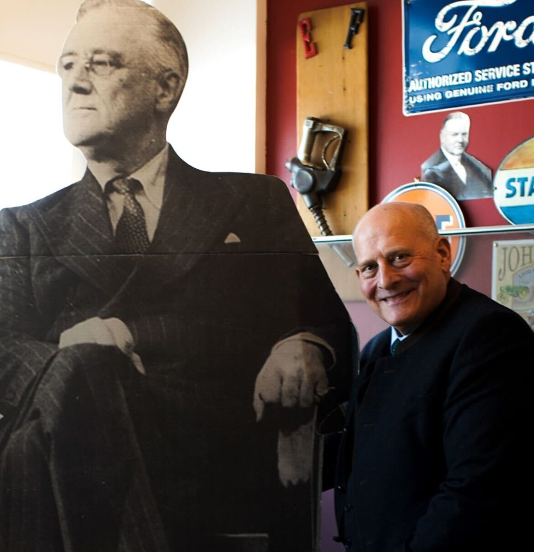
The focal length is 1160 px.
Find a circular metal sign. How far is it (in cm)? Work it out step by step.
Pixel: (437, 209)
Endpoints: (411, 183), (464, 250)
Apparent span = √((464 − 411)² + (250 − 183)²) = 85 px
True span ≈ 20.6 cm
Depth = focal length × true span / apparent span = 1160 × 20.6 / 85 = 281.1 cm
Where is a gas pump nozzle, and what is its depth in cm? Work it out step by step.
Pixel: (318, 172)
Endpoints: (312, 117), (348, 266)
Apparent span = √((348 − 312)² + (266 − 117)²) = 153 px
True span ≈ 38.5 cm
Depth = focal length × true span / apparent span = 1160 × 38.5 / 153 = 291.9 cm
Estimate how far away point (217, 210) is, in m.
1.462
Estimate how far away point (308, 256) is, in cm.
145.7
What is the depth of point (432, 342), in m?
1.604
